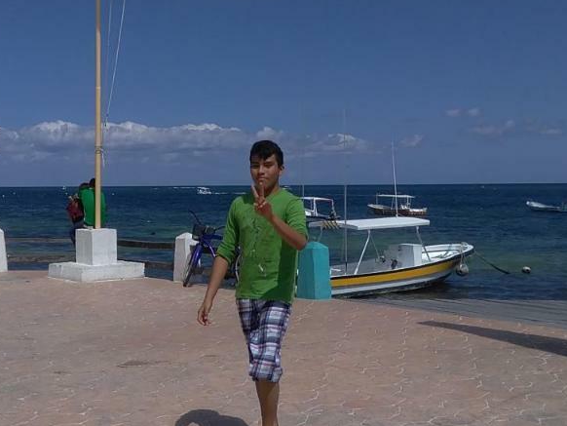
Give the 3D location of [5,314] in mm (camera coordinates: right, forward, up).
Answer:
(-3772, 10671, -1378)

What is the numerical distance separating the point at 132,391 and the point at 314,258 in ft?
18.6

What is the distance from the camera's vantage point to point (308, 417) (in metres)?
6.06

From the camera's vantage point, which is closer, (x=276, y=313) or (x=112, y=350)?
(x=276, y=313)

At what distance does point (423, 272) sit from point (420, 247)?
796mm

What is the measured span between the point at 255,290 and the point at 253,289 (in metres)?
0.01

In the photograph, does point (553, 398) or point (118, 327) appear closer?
point (553, 398)

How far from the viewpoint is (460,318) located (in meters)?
10.5

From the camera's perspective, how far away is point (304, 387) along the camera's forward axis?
697cm

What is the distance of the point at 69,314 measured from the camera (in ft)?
35.2

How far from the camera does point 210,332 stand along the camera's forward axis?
9539mm

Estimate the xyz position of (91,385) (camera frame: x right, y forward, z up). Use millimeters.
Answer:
(-1682, 6953, -1504)

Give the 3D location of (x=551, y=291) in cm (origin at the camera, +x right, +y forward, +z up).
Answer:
(911, 2862, -268)

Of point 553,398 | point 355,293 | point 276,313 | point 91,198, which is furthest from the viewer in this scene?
point 355,293

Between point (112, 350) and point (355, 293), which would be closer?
point (112, 350)

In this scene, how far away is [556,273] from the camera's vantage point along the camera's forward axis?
35.9 metres

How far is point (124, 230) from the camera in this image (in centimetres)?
6470

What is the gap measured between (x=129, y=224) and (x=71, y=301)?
201 feet

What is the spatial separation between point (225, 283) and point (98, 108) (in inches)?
187

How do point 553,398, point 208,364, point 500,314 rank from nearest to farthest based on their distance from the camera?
point 553,398
point 208,364
point 500,314

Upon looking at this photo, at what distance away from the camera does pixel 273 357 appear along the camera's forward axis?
471 cm

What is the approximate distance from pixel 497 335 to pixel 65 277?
305 inches

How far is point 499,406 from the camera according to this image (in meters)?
6.42
